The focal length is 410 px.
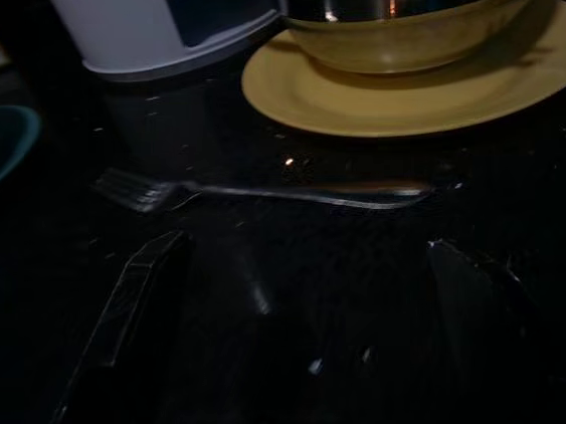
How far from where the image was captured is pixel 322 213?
7.37 inches

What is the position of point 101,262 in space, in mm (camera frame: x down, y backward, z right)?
(24, -198, -88)

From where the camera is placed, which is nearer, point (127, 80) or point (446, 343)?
point (446, 343)

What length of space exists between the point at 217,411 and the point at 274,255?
65 mm

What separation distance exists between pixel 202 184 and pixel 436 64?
0.504ft

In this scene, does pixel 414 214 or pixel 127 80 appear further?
pixel 127 80

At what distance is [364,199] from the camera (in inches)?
7.37

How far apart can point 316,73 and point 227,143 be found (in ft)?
0.287

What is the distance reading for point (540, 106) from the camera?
205 millimetres

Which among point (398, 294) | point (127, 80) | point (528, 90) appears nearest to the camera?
point (398, 294)

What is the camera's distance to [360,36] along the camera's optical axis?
8.95 inches

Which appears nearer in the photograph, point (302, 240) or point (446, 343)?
point (446, 343)

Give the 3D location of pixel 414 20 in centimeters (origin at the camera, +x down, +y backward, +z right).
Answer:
(-10.0, -20.8, 6.9)

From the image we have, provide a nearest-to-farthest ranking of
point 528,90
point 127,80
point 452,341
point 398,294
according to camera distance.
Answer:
point 452,341
point 398,294
point 528,90
point 127,80

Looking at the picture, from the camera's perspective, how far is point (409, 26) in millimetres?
211

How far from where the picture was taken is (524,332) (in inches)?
2.79

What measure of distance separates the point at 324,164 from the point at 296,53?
135 mm

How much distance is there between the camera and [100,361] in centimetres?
6.6

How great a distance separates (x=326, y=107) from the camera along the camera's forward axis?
25.1cm

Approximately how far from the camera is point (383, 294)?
14.8 centimetres

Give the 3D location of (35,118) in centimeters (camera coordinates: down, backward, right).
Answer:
(-7.4, -31.5, -19.3)

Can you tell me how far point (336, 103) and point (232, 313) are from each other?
152 mm

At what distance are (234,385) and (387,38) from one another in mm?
190
